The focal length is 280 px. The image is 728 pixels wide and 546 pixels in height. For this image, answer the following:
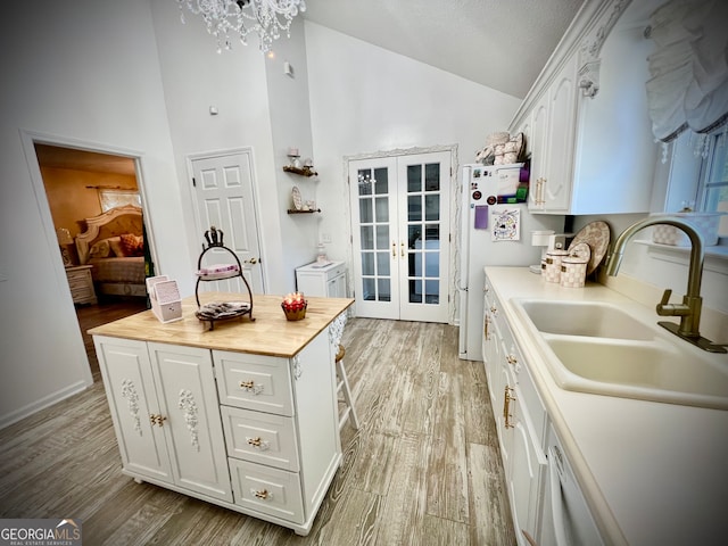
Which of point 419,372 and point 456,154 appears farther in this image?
point 456,154

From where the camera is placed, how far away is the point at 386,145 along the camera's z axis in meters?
3.39

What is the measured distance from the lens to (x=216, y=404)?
119 centimetres

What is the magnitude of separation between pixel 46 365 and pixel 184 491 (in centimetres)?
186

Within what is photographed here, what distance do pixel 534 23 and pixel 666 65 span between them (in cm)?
107

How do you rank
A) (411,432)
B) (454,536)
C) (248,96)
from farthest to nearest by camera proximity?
1. (248,96)
2. (411,432)
3. (454,536)

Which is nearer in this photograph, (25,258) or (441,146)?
(25,258)

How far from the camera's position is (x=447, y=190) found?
10.7 ft

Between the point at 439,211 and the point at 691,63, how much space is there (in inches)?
96.8

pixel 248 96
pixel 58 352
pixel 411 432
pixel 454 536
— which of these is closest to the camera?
pixel 454 536

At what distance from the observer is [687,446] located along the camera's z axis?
556 millimetres

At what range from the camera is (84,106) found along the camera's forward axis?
2.46 m

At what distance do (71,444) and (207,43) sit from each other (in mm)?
3642

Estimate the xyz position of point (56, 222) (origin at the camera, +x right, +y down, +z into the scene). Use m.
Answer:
(-5.45, -0.90, 4.93)

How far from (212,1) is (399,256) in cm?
275

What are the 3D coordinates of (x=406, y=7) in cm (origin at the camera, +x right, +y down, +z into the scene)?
(34, -215, 225)

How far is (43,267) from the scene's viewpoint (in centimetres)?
218

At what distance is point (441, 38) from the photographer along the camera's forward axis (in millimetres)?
2436

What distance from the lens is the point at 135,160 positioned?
2922 millimetres

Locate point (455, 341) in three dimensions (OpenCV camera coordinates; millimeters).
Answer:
(996, 748, 3031)

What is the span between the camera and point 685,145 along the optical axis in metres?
1.10

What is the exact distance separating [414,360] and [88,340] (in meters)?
3.82

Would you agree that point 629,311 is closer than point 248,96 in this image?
Yes
